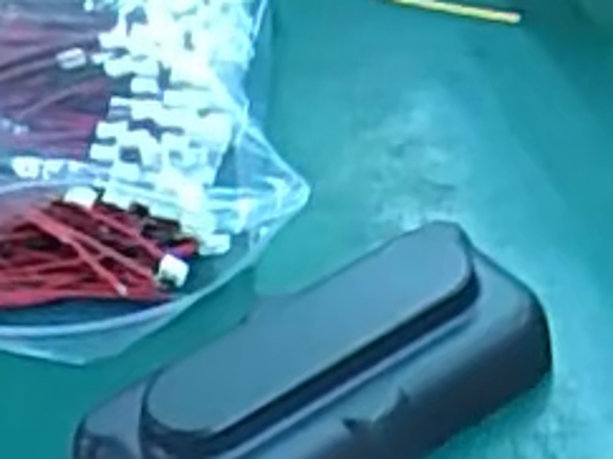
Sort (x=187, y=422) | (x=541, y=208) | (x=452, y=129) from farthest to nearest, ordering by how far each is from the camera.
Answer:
(x=452, y=129) > (x=541, y=208) > (x=187, y=422)

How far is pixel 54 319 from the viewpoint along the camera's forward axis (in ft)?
1.24

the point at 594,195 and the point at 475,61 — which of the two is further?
the point at 475,61

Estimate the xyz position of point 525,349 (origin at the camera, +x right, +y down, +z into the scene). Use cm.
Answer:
(5.2, 2.8, 33.8)

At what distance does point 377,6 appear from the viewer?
486 mm

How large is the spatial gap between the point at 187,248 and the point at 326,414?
0.09 m

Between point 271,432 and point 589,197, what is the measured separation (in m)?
0.12

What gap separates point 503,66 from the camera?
439 millimetres

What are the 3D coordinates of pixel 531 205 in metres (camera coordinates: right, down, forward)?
(0.060, -0.006, 0.382)

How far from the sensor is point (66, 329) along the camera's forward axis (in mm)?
376

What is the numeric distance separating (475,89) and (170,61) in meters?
0.09

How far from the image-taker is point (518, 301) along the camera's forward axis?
1.105ft

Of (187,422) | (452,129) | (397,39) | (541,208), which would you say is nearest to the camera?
(187,422)

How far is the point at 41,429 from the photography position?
13.77 inches

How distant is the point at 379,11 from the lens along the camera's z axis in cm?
48.4

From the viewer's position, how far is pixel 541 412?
1.093 ft

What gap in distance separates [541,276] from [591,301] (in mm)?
14

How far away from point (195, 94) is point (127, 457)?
0.12 meters

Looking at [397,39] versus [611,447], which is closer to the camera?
[611,447]

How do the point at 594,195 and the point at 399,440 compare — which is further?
the point at 594,195

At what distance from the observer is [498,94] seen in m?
0.43

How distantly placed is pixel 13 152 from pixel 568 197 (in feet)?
0.49

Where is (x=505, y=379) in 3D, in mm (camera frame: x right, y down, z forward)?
(47, 35, 336)
